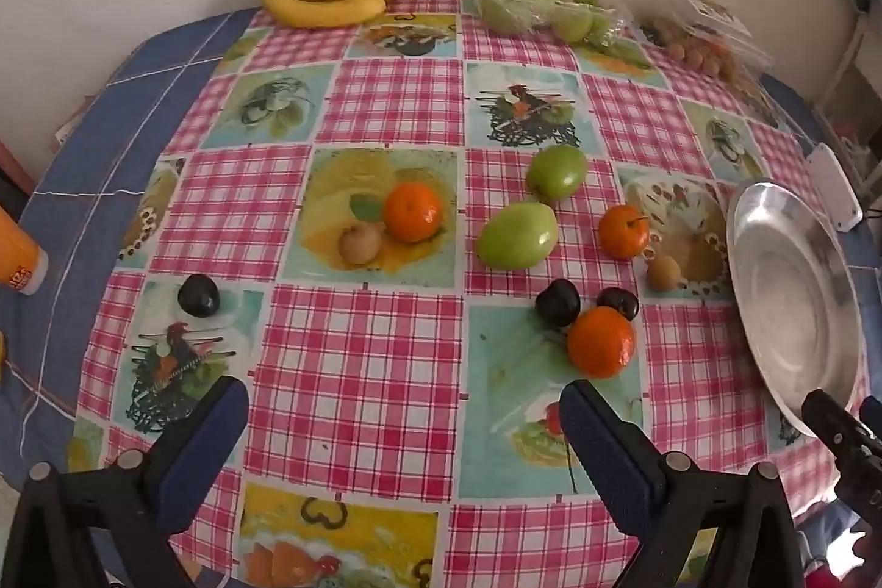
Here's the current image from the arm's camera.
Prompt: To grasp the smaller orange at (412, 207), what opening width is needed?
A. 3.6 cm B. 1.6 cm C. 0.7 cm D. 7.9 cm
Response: A

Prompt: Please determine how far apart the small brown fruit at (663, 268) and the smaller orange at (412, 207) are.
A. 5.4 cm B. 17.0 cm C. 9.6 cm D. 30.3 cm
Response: B

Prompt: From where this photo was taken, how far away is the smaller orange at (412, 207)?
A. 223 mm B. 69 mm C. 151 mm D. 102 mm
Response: A

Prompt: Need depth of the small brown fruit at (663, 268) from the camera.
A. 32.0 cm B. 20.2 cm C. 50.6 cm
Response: B

